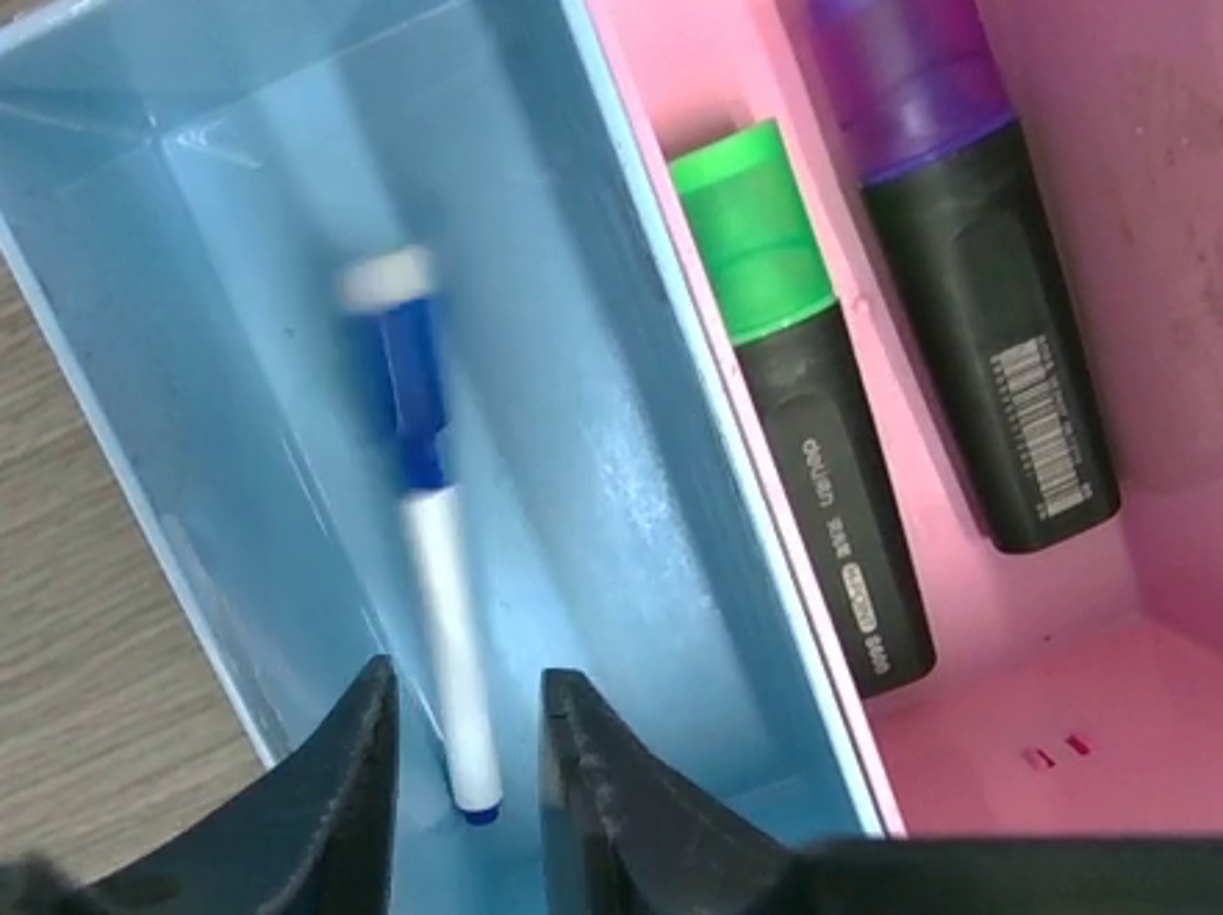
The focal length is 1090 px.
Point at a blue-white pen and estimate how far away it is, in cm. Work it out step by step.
Pixel: (384, 292)
Edges: (383, 256), (458, 809)
Span in the image = √((458 − 383)² + (809 − 256)²) = 558 px
True span ≈ 10.6 cm
Depth = focal length × true span ÷ span in the image = 1090 × 10.6 ÷ 558 = 20.7 cm
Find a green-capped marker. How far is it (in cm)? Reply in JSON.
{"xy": [736, 184], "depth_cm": 17.6}
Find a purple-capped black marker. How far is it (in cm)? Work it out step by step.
Pixel: (933, 134)
Edges: (891, 271), (1043, 219)
Span in the image = √((1043 − 891)² + (271 − 219)²) = 161 px
True span ≈ 2.5 cm
Depth = focal length × true span ÷ span in the image = 1090 × 2.5 ÷ 161 = 16.9 cm
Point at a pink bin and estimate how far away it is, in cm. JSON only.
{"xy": [1174, 669], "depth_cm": 19.2}
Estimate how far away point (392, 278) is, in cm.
19.6
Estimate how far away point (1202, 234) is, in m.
0.15
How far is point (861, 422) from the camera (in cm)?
19.0
